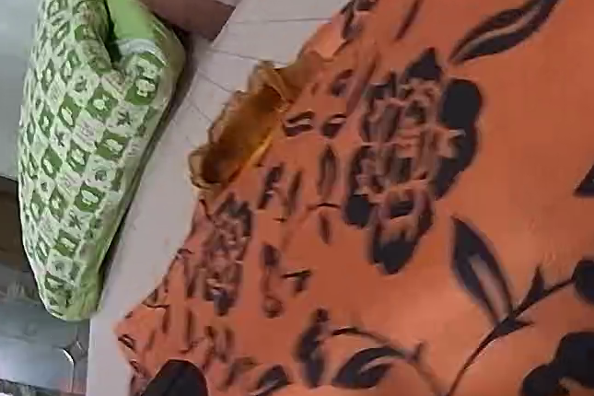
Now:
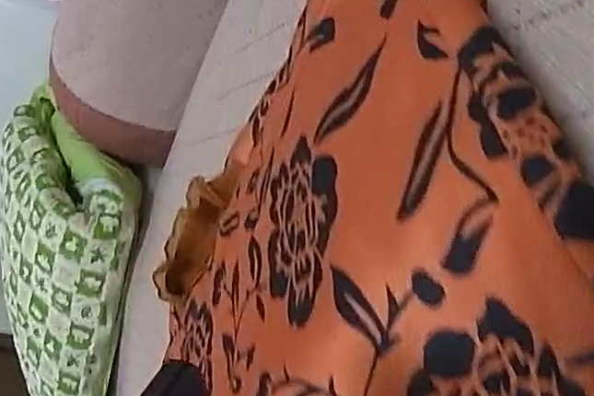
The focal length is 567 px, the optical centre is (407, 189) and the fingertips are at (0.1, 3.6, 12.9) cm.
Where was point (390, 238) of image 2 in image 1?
[555, 209]
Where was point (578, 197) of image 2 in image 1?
out of view
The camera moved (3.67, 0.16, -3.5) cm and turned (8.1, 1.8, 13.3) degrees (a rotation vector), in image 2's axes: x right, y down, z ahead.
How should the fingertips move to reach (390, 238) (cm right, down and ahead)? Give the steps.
Match in image 1: (555, 209)
Lens distortion: small
Corrected for the turn = (555, 209) rotated by (-8.1, -1.8, -13.3) degrees = (548, 256)
Disparity in x = 548 − 390 = 158 px
Pixels from centre = 548 − 407 = 141 px
Depth = (focal length × move right − pixels from centre × move ahead) ÷ disparity = (567 × 3.67 − 141 × (-3.5)) ÷ 158 = (2080.89 − (-493.5)) ÷ 158 = 2574.39 ÷ 158 = 16.3 cm
Right of the camera = (x − centre x) × depth ÷ focal length = (390 − 407) × 16.3 ÷ 567 = -0.5 cm
Down from the camera = (y − centre y) × depth ÷ focal length = (238 − 189) × 16.3 ÷ 567 = 1.4 cm
Offset = (right, down, depth) − fingertips = (-0.5, 1.4, 16.3) − (0.1, 3.6, 12.9) = (-0.6, -2.2, 3.4) cm
Would closing now pinch that exact spot? no
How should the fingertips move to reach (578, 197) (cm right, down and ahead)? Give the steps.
Match in image 1: out of view, so can't triangulate
Estimated depth ≈ 11.7 cm
Right of the camera ≈ 3.7 cm
Down from the camera ≈ 0.2 cm
Offset = (right, down, depth) − fingertips = (3.7, 0.2, 11.7) − (0.1, 3.6, 12.9) = (3.6, -3.4, -1.2) cm
Would closing now pinch that exact spot? no
